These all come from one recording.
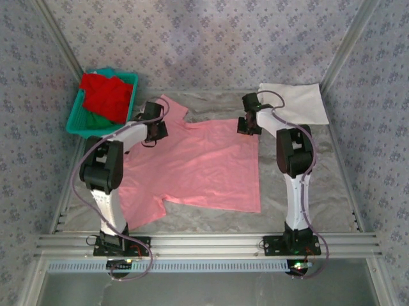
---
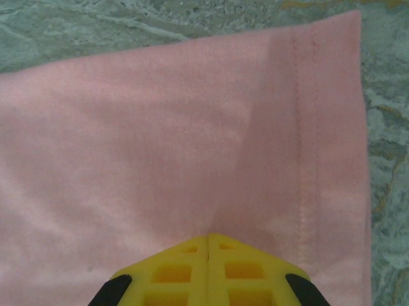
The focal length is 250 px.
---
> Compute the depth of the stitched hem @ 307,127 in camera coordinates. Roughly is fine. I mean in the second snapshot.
~0.09 m
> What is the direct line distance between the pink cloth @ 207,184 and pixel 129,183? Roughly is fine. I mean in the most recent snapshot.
~0.03 m
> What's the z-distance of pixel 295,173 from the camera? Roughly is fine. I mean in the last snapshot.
~0.09 m
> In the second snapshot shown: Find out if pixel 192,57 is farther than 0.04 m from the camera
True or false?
true
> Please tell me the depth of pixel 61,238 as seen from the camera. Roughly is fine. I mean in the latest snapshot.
~0.11 m
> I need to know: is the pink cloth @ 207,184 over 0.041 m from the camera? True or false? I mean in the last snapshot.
true
